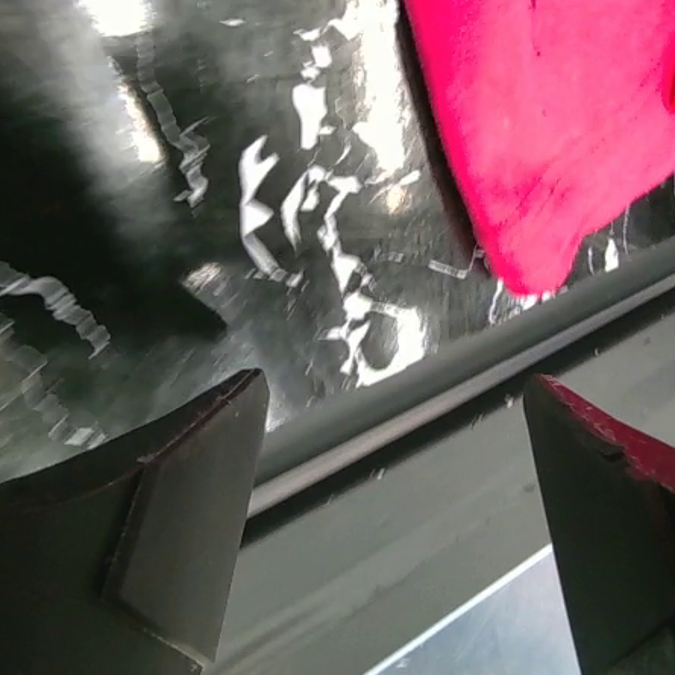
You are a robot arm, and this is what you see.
### Would a 37 mm advance of the TCP along its approach vector fall short of the cloth at pixel [584, 67]?
[1] Yes
[2] No
1

### How far should you strafe to line up with the cloth at pixel [584, 67]?
[1] right: 55 mm
[2] left: 55 mm
1

